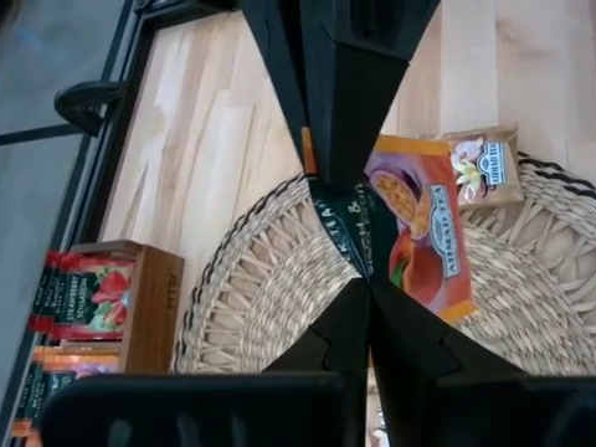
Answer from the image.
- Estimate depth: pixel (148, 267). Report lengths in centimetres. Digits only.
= 35.1
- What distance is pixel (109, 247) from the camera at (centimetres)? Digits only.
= 34.6
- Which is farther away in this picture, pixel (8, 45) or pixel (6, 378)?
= pixel (8, 45)
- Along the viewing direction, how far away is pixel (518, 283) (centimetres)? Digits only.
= 24.5
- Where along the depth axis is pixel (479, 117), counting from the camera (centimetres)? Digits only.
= 29.6
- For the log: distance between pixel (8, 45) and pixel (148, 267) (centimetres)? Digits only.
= 312.5
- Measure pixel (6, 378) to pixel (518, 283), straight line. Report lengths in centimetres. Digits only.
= 207.2
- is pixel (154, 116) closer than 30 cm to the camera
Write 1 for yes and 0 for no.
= 0
